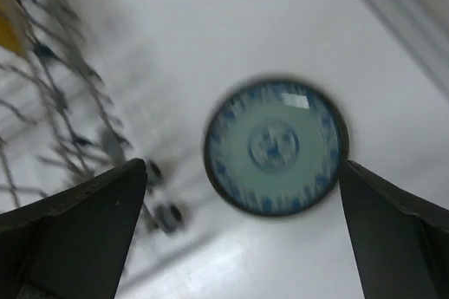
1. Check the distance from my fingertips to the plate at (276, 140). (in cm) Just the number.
22.7
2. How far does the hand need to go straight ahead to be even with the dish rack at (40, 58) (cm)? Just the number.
25.8
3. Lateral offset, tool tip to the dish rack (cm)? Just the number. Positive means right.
-26.9
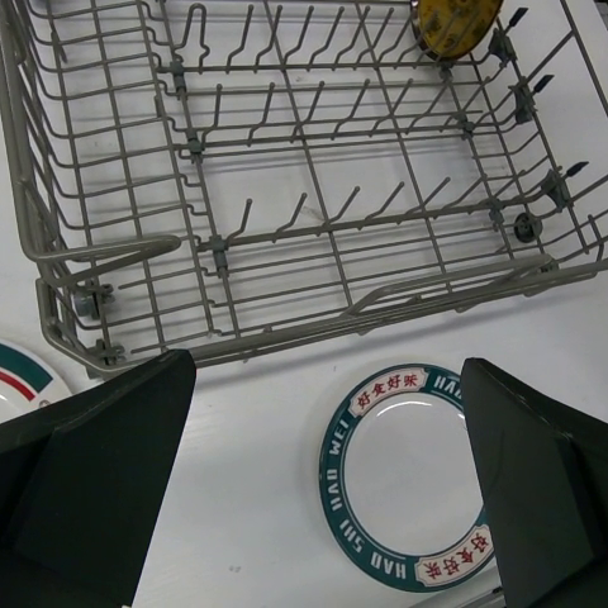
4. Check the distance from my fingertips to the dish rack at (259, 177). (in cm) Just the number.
38.7
